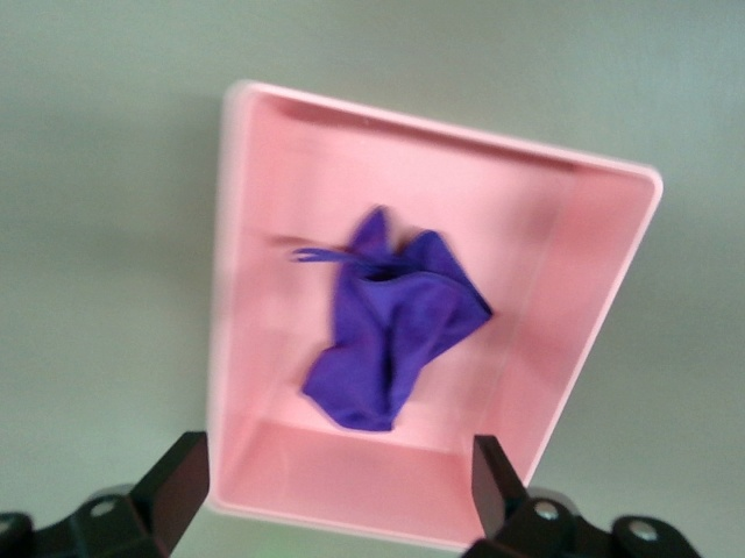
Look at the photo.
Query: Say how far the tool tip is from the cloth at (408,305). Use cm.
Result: Looks like 19 cm.
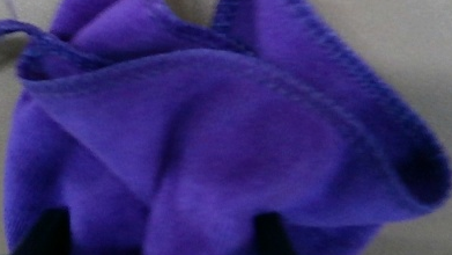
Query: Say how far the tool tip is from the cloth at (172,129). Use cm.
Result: Looks like 5 cm.
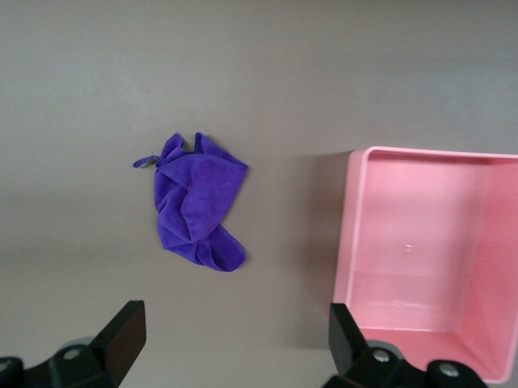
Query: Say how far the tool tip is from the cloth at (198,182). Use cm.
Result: Looks like 31 cm.
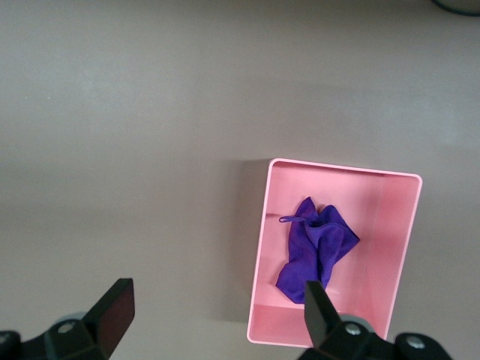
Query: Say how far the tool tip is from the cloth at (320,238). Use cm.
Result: Looks like 40 cm.
